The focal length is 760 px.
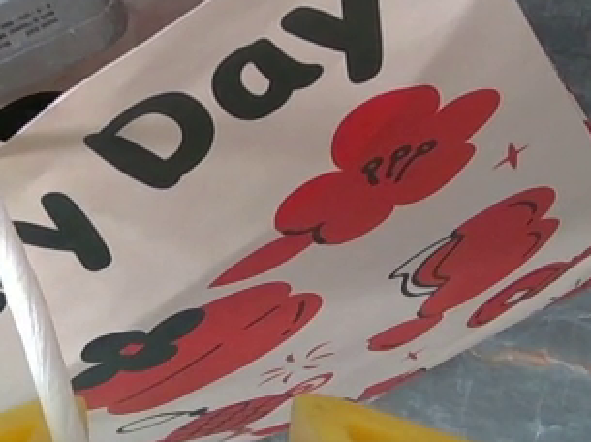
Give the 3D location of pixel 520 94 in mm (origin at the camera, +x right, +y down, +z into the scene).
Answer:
(36, -21, 128)

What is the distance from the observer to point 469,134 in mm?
132

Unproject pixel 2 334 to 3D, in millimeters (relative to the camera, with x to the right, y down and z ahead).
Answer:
(-50, 20, 127)

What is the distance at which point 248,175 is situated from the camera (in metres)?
0.113

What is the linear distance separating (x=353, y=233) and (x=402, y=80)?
43 mm

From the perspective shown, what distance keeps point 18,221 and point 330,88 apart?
46 millimetres

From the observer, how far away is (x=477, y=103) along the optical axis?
0.123 m

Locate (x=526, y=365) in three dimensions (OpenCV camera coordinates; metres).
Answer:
(0.087, 0.054, 0.311)

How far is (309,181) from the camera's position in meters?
0.120

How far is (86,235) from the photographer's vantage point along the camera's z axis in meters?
0.110

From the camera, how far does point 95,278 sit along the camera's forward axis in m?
0.119

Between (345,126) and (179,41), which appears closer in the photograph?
(179,41)

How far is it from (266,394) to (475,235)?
0.250 feet

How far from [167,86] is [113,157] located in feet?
0.045

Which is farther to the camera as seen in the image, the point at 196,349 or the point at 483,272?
the point at 483,272

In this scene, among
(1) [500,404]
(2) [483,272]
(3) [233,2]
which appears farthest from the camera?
(1) [500,404]

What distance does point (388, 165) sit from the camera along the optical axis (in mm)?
127

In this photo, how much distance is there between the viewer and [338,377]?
23.0 centimetres

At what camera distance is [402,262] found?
168 mm

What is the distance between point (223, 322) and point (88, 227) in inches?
2.06

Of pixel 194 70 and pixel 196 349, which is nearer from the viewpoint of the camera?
pixel 194 70

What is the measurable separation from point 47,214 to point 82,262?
0.57 inches

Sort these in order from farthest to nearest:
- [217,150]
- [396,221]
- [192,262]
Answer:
[396,221], [192,262], [217,150]
